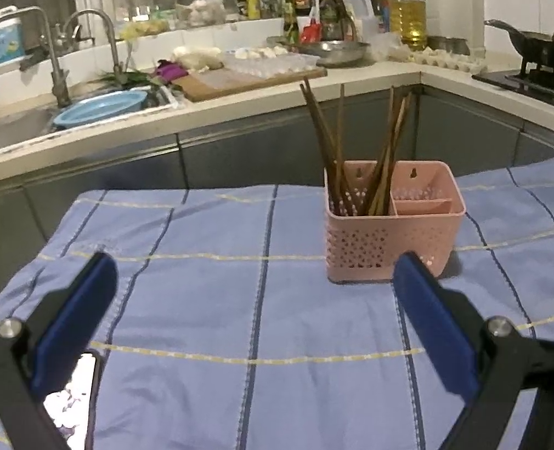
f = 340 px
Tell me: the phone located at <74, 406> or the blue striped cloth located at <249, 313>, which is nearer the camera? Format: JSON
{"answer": "phone"}
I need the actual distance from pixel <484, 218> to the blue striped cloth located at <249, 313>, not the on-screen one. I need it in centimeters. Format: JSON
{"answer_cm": 39.1}
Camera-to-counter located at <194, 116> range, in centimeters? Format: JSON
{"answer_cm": 67.7}
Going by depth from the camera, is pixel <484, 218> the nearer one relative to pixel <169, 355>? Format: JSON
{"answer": false}
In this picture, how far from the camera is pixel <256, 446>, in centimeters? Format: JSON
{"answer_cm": 25.4}
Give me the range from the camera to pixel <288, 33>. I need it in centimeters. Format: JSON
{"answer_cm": 111.8}
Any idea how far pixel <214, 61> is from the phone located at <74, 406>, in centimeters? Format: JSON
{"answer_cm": 103.5}
